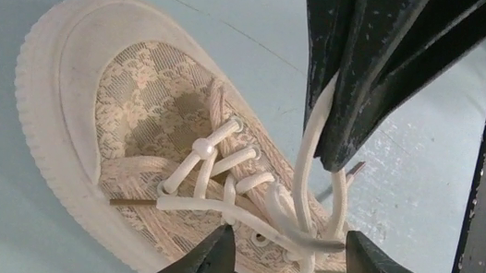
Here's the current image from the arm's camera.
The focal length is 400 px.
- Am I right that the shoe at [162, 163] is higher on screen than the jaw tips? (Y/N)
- Y.
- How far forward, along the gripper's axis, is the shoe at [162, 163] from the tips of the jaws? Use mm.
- Something like 38 mm.
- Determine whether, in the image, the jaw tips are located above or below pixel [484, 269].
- In the image, the jaw tips are above pixel [484, 269].
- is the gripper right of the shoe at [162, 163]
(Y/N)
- Y
